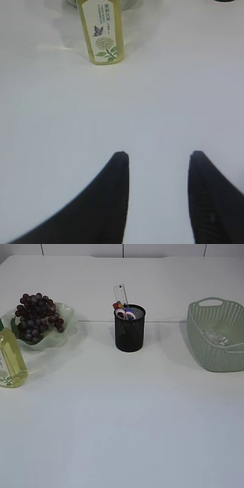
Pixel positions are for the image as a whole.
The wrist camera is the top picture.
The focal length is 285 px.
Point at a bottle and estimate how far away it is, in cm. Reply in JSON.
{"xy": [101, 21], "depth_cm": 42.2}
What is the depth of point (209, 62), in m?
0.50
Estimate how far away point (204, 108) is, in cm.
43.7
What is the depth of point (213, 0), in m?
0.63
